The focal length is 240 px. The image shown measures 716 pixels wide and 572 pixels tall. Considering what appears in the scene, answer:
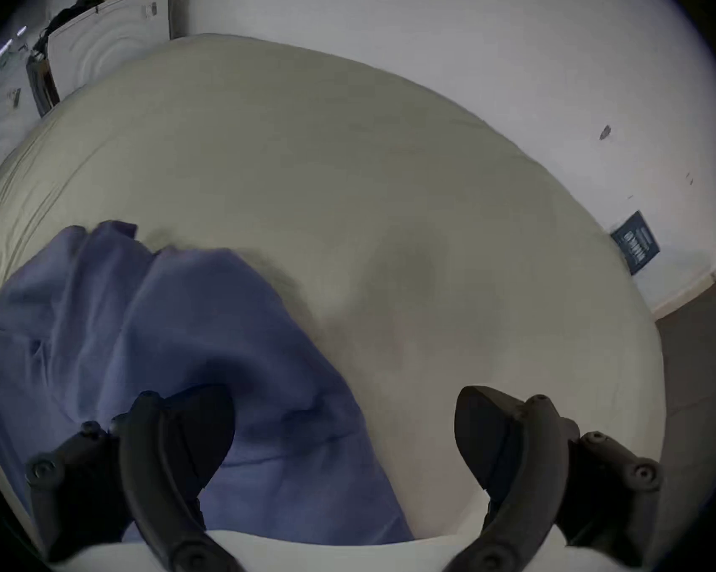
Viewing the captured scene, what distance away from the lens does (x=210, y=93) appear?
0.215 meters

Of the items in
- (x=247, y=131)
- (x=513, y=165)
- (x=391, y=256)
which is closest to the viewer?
(x=391, y=256)

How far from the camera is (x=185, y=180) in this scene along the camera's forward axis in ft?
0.486

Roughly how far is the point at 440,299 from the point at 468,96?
0.547m

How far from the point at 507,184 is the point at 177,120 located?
0.426m

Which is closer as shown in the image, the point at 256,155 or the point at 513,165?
the point at 256,155

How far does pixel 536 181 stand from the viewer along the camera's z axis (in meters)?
0.317

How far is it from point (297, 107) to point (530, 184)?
1.187 feet

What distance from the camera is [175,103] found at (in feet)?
0.633

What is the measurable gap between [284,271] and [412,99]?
39.9 cm

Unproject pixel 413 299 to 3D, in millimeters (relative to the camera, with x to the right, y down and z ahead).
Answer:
(36, 9, 153)

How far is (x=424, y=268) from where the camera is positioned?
0.545 feet

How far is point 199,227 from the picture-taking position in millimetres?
136

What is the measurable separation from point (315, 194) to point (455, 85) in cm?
52.4

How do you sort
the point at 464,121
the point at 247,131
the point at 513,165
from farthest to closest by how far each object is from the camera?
1. the point at 464,121
2. the point at 513,165
3. the point at 247,131

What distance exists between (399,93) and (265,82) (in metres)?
0.231

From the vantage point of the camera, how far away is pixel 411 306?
151 millimetres

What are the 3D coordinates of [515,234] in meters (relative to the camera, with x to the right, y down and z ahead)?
(0.170, -0.053, 0.218)

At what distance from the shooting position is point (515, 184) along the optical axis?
0.275 m

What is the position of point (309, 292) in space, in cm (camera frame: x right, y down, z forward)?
(-2.8, 0.4, 13.8)

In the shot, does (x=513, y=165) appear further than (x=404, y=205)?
Yes

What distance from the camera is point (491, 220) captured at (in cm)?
21.5

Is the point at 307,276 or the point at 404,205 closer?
the point at 307,276
